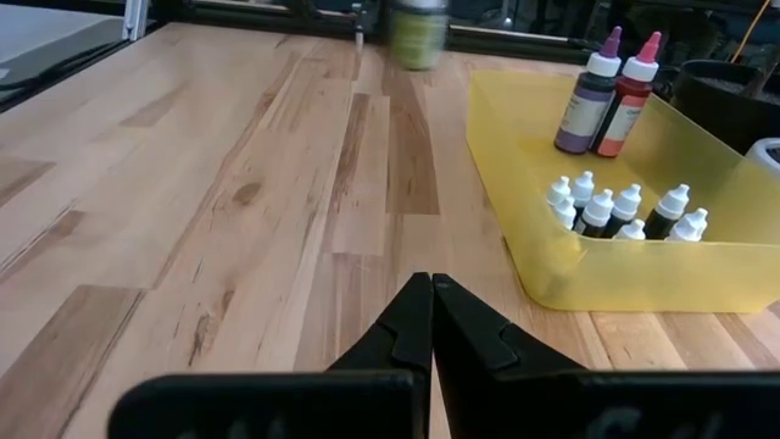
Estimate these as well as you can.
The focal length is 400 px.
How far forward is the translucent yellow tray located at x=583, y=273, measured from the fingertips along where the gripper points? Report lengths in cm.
10.6cm
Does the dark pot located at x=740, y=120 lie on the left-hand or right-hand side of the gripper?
right
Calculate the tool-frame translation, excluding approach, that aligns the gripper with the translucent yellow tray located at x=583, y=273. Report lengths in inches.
right 3.9in, then down 2.1in
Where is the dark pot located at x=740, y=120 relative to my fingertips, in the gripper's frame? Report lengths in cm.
right 27.0cm, then up 2.1cm, then forward 22.9cm
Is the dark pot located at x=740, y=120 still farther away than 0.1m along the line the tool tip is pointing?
yes
